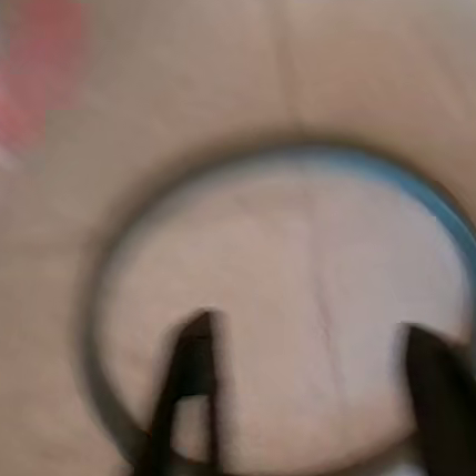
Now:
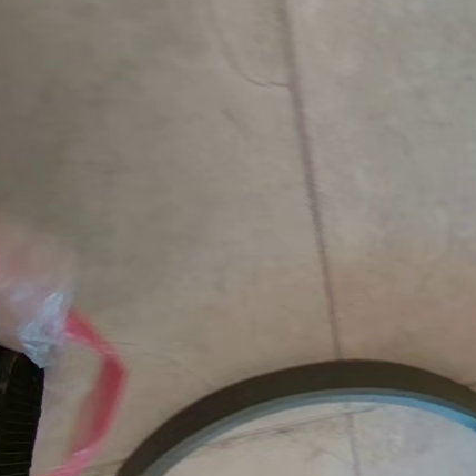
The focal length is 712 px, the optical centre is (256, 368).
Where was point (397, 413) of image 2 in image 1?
[351, 187]
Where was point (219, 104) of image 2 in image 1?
out of view
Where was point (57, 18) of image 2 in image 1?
out of view
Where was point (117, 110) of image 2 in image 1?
out of view
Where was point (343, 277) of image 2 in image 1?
[297, 42]
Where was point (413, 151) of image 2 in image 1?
out of view
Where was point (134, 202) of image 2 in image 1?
out of view
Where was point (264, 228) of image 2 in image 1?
out of view
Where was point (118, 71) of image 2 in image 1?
out of view
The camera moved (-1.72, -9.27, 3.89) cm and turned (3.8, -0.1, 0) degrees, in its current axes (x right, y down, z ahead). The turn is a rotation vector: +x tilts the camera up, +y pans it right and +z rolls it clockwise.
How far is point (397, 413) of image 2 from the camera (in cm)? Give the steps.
Match in image 1: (351, 187)
Lens distortion: small
With the camera's turn undone = (351, 187) rotated by (-3.8, 0.1, 0) degrees = (351, 236)
Shift in y = 236 − 413 = -177 px
Pixels from centre = 236 − 368 = -132 px
Depth = (focal length × move down − pixels from centre × move ahead) / shift = (712 × (-9.27) − (-132) × 3.89) / (-177) = (-6600.24 − (-513.48)) / (-177) = -6086.76 / (-177) = 34.4 cm
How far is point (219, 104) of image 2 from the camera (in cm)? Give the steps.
Match in image 1: out of view, so can't triangulate
Estimated depth ≈ 26.1 cm
